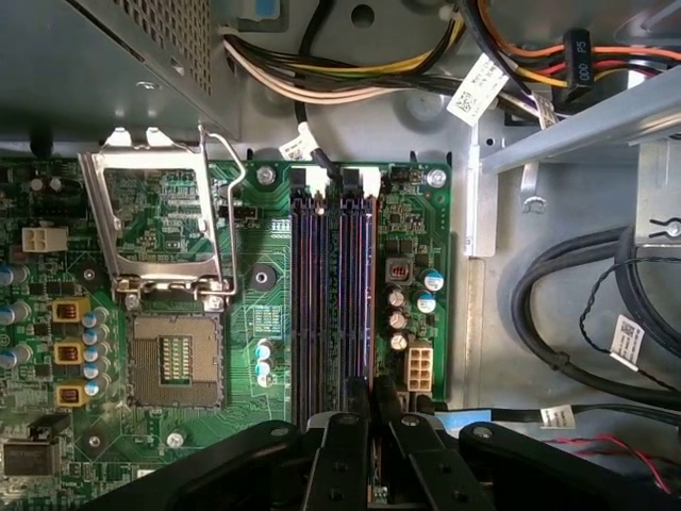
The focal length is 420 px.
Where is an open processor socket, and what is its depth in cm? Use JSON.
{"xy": [176, 357], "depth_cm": 18.3}
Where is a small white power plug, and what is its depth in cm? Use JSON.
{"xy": [415, 367], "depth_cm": 17.4}
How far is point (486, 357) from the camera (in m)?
0.200
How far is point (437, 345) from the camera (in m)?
0.185
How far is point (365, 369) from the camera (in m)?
0.166
